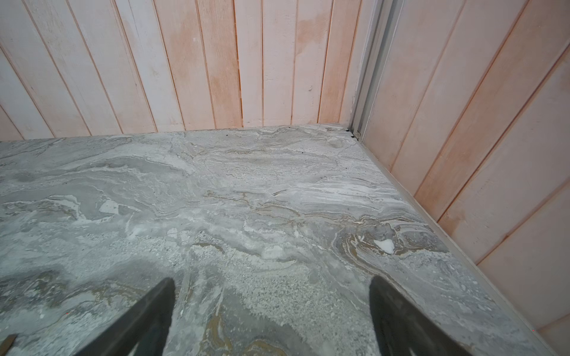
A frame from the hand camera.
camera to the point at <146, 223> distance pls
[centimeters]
~25.4 cm.
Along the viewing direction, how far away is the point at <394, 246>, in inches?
~9.0 in.
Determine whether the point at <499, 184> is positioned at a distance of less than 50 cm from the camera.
Yep.
